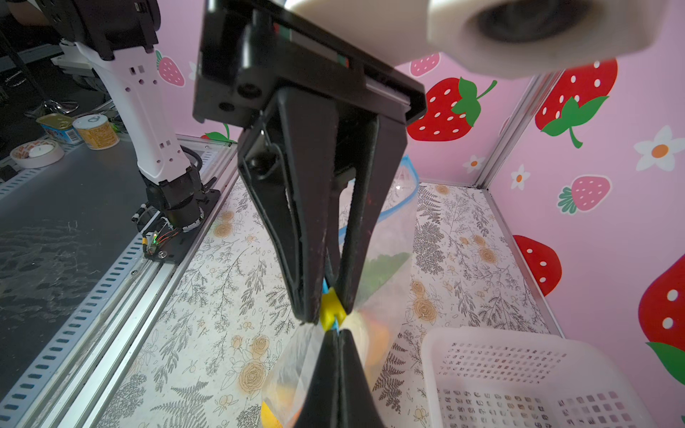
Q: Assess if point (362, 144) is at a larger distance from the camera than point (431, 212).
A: no
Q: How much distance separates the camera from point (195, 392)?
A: around 34cm
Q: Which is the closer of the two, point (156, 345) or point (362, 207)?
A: point (362, 207)
